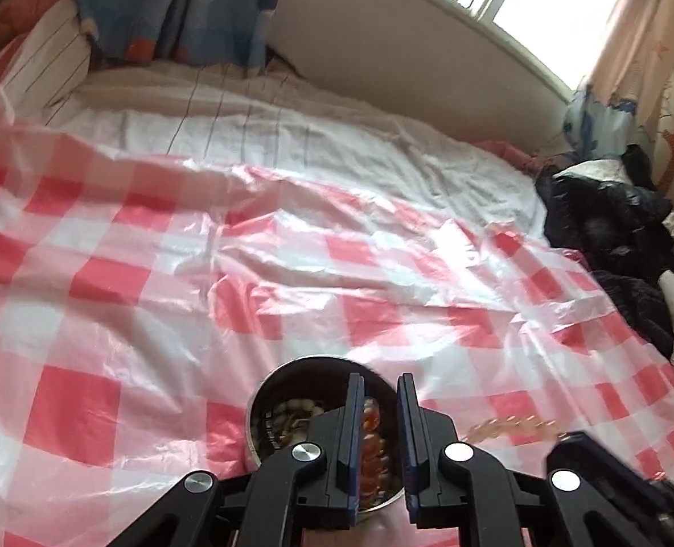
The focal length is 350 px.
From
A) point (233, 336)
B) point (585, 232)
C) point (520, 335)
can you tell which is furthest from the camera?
point (585, 232)

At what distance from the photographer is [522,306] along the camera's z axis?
1.457 feet

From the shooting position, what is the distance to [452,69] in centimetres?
88.8

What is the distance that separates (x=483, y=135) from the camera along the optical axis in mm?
1040

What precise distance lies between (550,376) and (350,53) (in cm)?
88.0

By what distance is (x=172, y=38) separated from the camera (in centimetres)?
56.5

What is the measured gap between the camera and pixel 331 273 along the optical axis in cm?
33.0

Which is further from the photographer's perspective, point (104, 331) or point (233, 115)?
point (233, 115)

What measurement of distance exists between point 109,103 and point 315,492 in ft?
2.095

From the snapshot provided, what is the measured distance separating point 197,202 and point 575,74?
4.662 ft

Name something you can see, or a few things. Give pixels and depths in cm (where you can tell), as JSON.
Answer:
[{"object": "round metal tin", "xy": [270, 410], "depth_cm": 18.8}, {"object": "amber bead bracelet", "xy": [372, 448]}, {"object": "pink bracelet", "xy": [515, 429]}]

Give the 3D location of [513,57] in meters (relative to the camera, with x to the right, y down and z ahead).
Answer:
(0.547, -0.725, 0.887)

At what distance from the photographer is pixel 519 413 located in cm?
26.0

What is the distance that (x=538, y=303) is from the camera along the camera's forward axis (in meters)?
0.454

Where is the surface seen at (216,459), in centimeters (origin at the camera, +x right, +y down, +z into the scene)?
(-7.3, 10.5, 17.5)

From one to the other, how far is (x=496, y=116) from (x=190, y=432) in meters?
1.209

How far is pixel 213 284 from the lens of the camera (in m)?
0.265

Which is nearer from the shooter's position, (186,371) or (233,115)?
(186,371)
